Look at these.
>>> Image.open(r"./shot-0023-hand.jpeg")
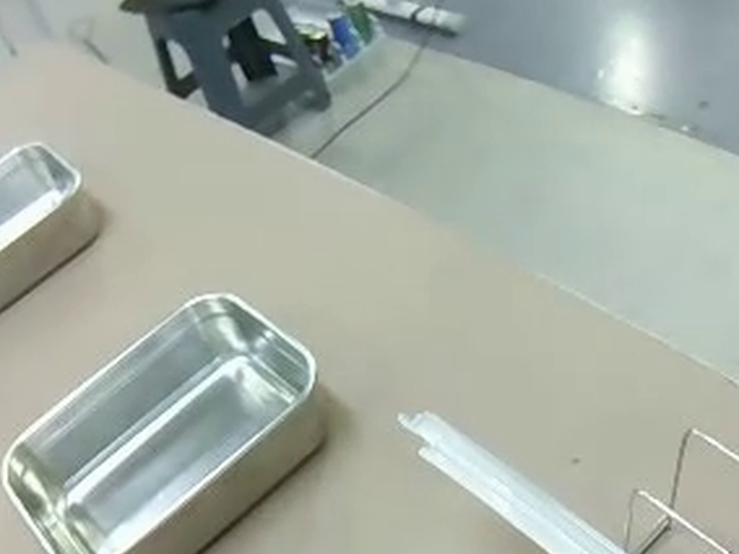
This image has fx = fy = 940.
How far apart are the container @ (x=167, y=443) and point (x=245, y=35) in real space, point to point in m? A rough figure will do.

2.1

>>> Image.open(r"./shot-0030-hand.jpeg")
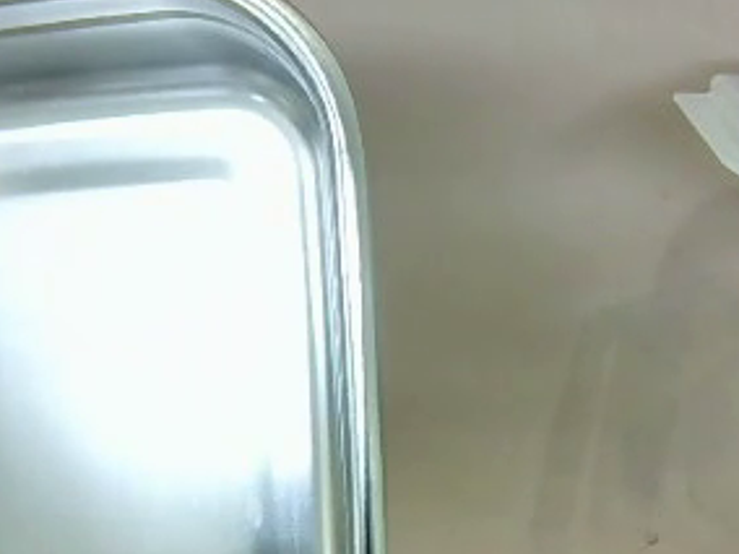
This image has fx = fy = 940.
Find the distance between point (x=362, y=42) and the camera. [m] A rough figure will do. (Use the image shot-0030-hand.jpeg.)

0.3

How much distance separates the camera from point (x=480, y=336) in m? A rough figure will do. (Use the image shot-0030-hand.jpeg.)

0.3

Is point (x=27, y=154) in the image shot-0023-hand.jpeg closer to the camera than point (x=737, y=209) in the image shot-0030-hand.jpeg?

no

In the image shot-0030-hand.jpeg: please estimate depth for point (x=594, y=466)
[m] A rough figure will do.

0.3

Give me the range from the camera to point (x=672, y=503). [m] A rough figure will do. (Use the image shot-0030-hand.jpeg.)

0.3

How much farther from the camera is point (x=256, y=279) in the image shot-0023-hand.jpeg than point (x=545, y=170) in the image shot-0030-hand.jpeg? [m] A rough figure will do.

0.4

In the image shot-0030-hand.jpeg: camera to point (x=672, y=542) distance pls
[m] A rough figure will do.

0.3

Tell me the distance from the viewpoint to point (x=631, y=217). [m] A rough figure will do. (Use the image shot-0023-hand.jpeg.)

1.9

